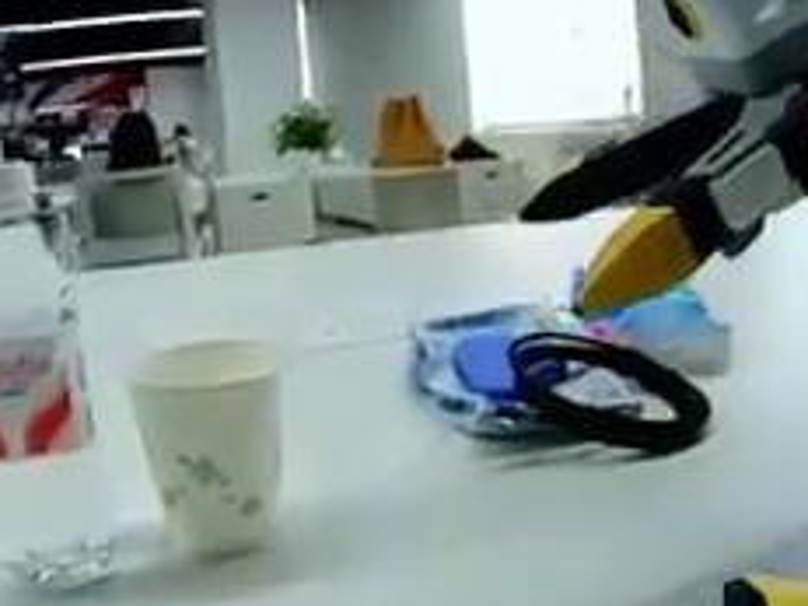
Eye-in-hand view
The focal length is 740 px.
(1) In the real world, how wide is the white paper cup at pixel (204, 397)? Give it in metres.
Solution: Around 0.056 metres across.
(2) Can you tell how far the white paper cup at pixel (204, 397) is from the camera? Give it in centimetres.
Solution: I'd estimate 29.6 centimetres.
